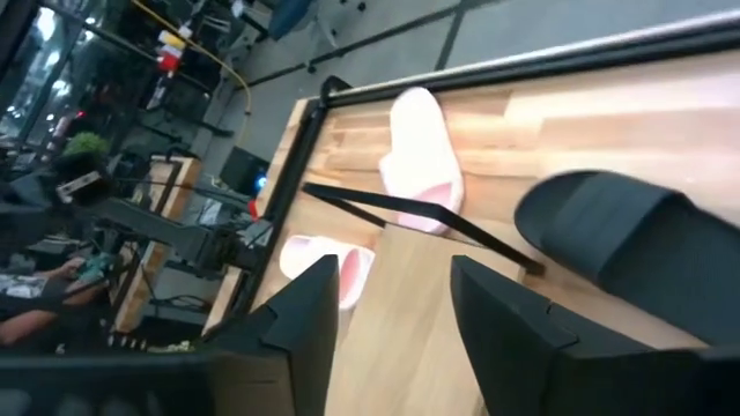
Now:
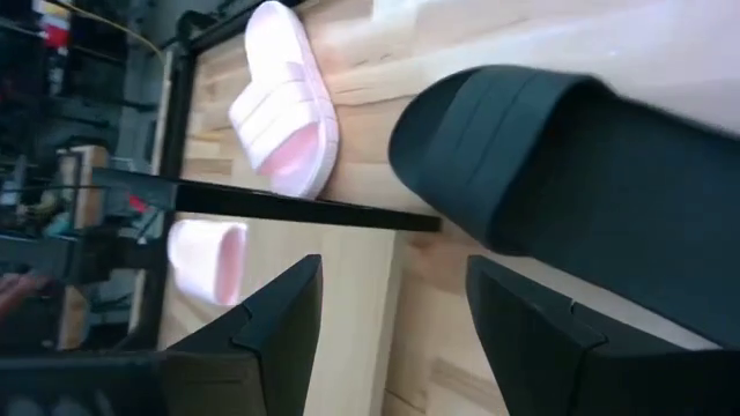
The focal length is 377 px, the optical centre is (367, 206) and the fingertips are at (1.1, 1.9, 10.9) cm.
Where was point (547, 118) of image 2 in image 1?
[649, 213]
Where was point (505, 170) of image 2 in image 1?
[616, 239]
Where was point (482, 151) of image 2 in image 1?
[600, 225]
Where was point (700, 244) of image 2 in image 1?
out of view
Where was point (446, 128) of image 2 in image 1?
[570, 207]
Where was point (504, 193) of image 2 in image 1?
[614, 253]
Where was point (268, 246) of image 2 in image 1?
[397, 267]
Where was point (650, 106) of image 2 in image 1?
[718, 217]
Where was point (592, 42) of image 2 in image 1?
[675, 170]
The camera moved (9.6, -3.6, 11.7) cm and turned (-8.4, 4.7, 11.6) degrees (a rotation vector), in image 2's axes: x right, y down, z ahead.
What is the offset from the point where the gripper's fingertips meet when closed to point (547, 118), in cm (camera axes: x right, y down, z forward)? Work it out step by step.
In image 1: (649, 213)
Lens distortion: too large to triangulate
Estimated depth ≈ 16.5 cm
Right of the camera = (x - centre x) * depth / focal length = (547 - 367) * 16.5 / 377 = 7.9 cm
Down from the camera = (y - centre y) * depth / focal length = (118 - 206) * 16.5 / 377 = -3.9 cm
Offset = (right, down, depth) - fingertips = (7.9, -3.9, 16.5) - (1.1, 1.9, 10.9) = (6.8, -5.8, 5.6) cm
Is that point where the fingertips would close? no
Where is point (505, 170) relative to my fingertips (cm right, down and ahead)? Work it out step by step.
In image 1: (616, 239)
Lens distortion: small
Without the rotation = (616, 239) rotated by (8.4, -4.7, -11.6) degrees = (572, 138)
Shift in x = 572 - 505 = 67 px
Pixels from centre = 572 - 367 = 205 px
Depth = (focal length * move right - pixels from centre * move ahead) / shift = (377 * 9.6 - 205 * 11.7) / 67 = (3619.2 - 2398.5) / 67 = 1220.7 / 67 = 18.2 cm
Right of the camera = (x - centre x) * depth / focal length = (505 - 367) * 18.2 / 377 = 6.7 cm
Down from the camera = (y - centre y) * depth / focal length = (170 - 206) * 18.2 / 377 = -1.7 cm
Offset = (right, down, depth) - fingertips = (6.7, -1.7, 18.2) - (1.1, 1.9, 10.9) = (5.6, -3.6, 7.3) cm
Is that point where the fingertips would close? no
